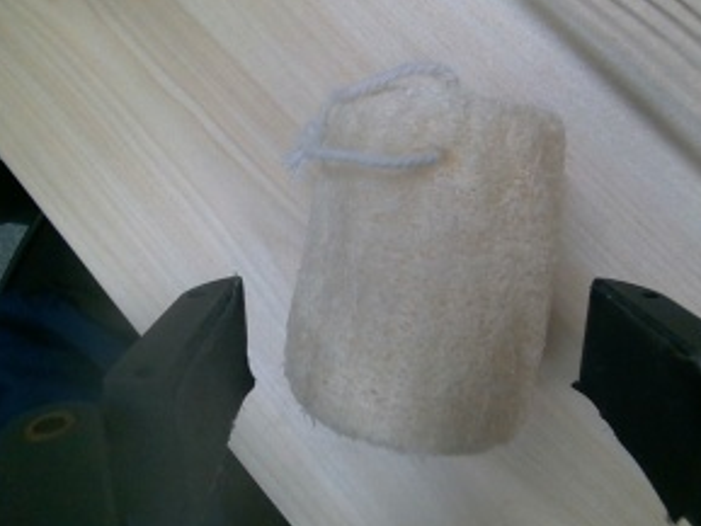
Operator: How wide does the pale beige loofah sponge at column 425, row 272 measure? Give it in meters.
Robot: Roughly 0.058 meters
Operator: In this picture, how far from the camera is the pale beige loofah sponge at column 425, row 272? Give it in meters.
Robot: Roughly 0.111 meters
